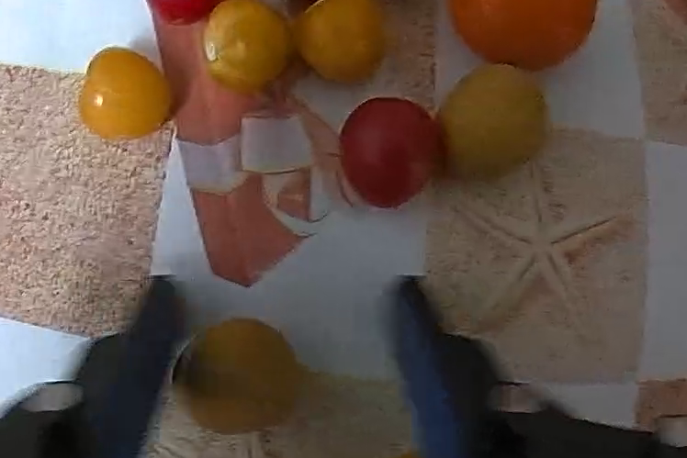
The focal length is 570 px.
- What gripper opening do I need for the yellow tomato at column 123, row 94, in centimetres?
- 2.1 cm
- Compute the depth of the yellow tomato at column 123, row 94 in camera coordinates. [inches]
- 4.9 in
